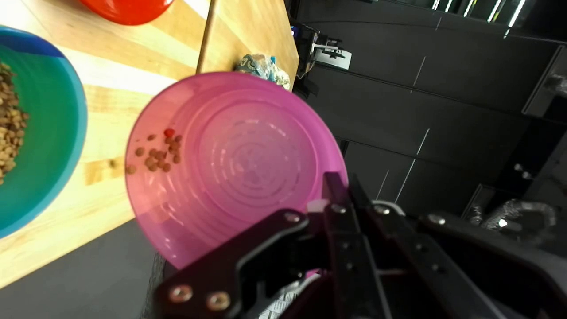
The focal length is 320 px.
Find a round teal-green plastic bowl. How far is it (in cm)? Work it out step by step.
Position in the image: (50, 91)
Edge pixels: (43, 39), (43, 210)
Span in the image = 210 - 39 = 171 px
True span ≈ 10.9 cm
Depth = focal length × true span / span in the image = 320 × 10.9 / 171 = 20.4 cm
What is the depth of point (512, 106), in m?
4.891
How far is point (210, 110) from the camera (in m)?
0.179
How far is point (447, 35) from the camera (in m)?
4.749
